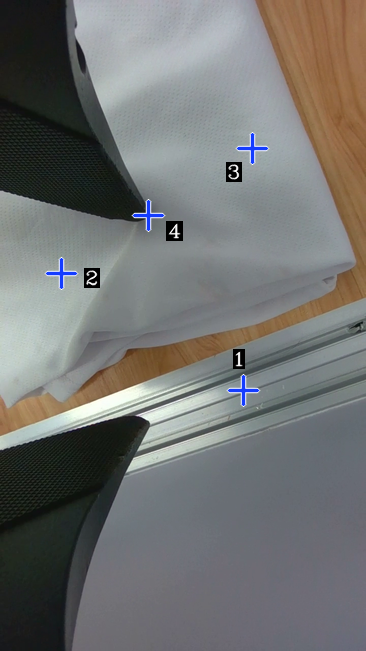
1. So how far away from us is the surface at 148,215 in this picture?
14.6 centimetres.
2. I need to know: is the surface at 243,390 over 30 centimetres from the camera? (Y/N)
N.
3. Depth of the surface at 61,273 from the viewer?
16.4 centimetres.
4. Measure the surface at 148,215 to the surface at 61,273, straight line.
5.5 centimetres.
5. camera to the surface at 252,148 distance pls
13.7 centimetres.
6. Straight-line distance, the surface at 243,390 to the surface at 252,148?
12.0 centimetres.
